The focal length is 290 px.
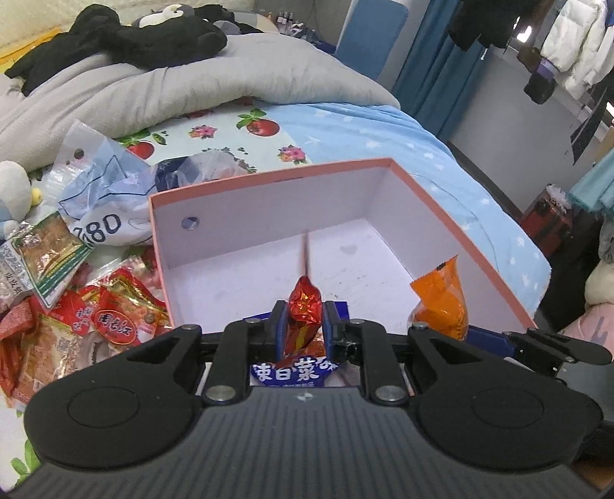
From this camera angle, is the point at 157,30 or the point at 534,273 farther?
the point at 157,30

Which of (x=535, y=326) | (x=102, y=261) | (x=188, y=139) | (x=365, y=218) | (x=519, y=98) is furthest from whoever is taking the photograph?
(x=519, y=98)

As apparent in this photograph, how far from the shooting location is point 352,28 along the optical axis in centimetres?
135.9

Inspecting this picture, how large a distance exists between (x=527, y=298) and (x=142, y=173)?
2.226 feet

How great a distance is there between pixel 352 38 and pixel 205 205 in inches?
65.45

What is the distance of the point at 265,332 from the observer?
10.6 centimetres

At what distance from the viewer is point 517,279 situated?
1.500 ft

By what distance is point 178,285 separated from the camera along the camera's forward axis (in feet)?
1.027

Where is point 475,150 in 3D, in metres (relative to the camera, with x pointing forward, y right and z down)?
(1.890, 1.327, -0.714)

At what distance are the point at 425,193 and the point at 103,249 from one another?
42.2 centimetres

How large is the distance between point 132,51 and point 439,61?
2045 millimetres

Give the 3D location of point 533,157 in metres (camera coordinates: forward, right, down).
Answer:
(1.490, 1.600, -0.591)

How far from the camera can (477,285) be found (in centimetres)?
29.2

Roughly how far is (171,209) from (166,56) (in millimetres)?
515

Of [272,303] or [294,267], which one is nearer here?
[272,303]

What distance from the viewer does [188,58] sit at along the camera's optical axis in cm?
55.1

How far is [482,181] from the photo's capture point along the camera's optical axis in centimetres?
192.7

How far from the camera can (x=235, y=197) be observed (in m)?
0.297

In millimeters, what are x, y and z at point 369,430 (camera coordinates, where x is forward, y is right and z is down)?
(48, 13, 38)

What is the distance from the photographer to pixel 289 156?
513 mm

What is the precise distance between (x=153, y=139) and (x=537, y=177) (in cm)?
221.4

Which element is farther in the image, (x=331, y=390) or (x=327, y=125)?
(x=327, y=125)

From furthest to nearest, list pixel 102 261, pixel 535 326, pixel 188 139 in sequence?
pixel 188 139, pixel 102 261, pixel 535 326
